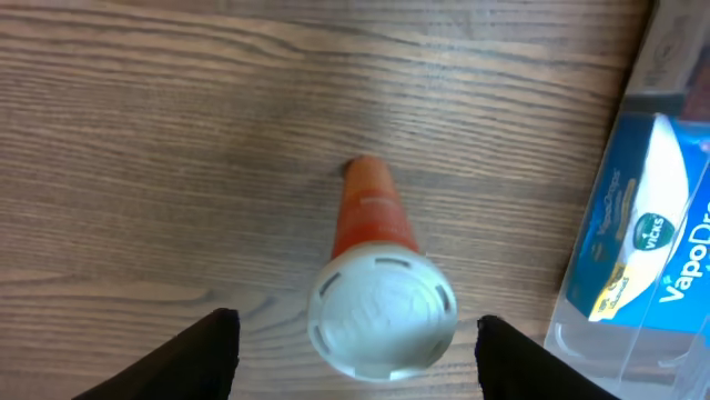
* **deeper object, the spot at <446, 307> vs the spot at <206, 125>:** The spot at <206, 125>
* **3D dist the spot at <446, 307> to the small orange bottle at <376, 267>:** 1.9 centimeters
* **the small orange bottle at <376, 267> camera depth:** 7.8 centimeters
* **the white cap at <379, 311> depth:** 8.0 centimeters
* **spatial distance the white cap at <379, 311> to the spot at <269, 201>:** 15.0 centimeters
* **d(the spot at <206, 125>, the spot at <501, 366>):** 18.8 centimeters
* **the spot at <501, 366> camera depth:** 7.9 centimeters
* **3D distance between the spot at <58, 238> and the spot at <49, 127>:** 7.0 centimeters
